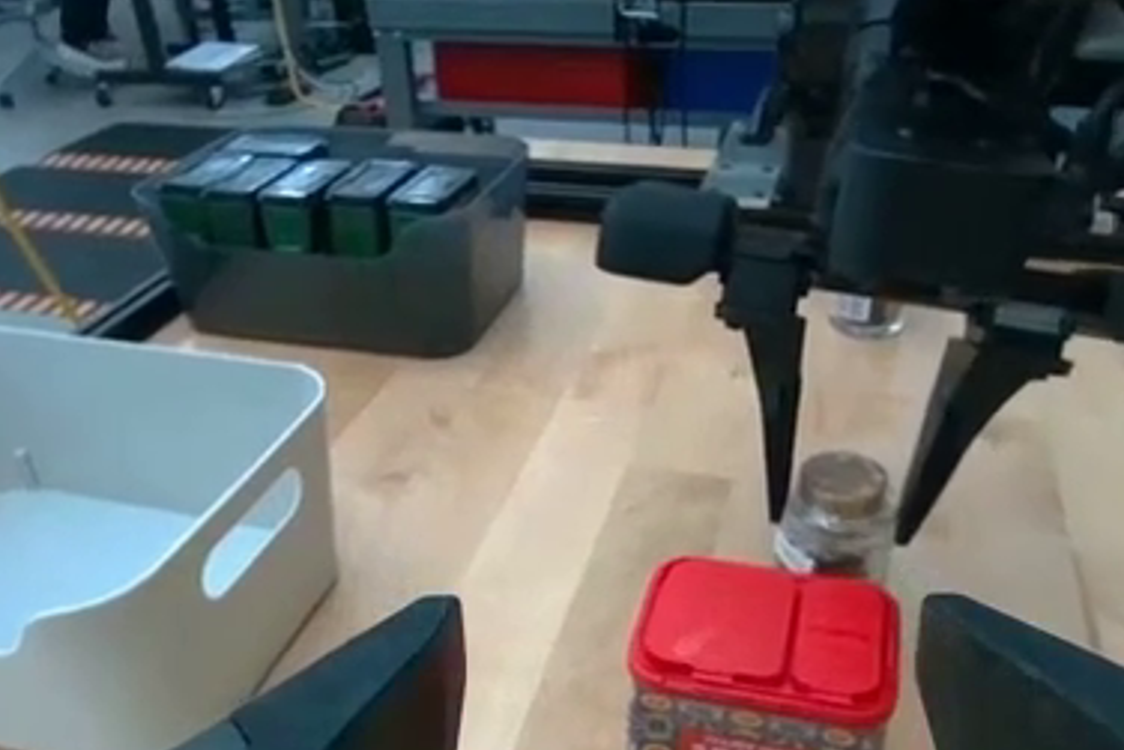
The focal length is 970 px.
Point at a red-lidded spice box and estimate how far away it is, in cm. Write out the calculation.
Pixel: (760, 661)
Endpoints: (632, 704), (880, 745)
Size in the image = sqrt((880 - 632)^2 + (745 - 704)^2) = 251 px
True size ≈ 6.0 cm
Distance from the camera = focal length * true size / size in the image = 970 * 6.0 / 251 = 23.2 cm
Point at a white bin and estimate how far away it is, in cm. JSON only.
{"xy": [31, 587], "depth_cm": 37.9}
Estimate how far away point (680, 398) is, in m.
0.49
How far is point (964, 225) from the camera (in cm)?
24.1
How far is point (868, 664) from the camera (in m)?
0.23
